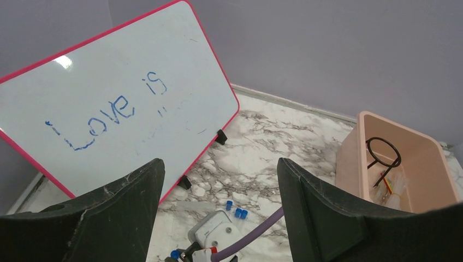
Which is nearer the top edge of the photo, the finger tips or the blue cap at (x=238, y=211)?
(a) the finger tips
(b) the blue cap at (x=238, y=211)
(a) the finger tips

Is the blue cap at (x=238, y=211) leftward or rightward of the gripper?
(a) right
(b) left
(a) right

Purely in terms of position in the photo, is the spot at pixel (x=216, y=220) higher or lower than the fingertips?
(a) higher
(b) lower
(b) lower

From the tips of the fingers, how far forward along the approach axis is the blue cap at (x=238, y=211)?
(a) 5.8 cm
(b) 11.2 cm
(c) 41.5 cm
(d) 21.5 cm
(b) 11.2 cm

